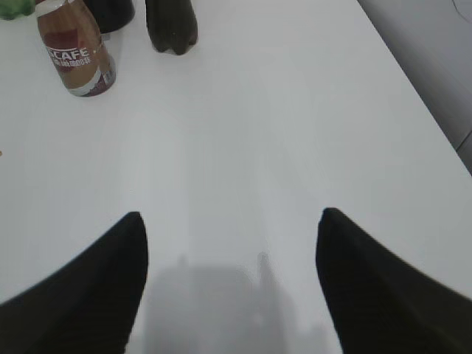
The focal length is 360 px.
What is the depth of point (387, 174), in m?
0.312
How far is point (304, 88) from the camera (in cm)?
37.9
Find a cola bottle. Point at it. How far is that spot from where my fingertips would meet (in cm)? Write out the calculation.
Where the fingertips would meet: at (234, 239), depth ≈ 12.1 cm
Cola bottle: at (171, 20), depth ≈ 38.2 cm
Ahead = object depth − fingertip depth = 38.2 − 12.1 = 26.1 cm
Right of the fingertips ≈ -6.8 cm
Down from the fingertips ≈ -17.6 cm
Total distance = √(ahead² + right² + down²) = √(26.1² + (-6.8)² + (-17.6)²) = 32.2 cm
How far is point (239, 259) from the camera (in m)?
0.270
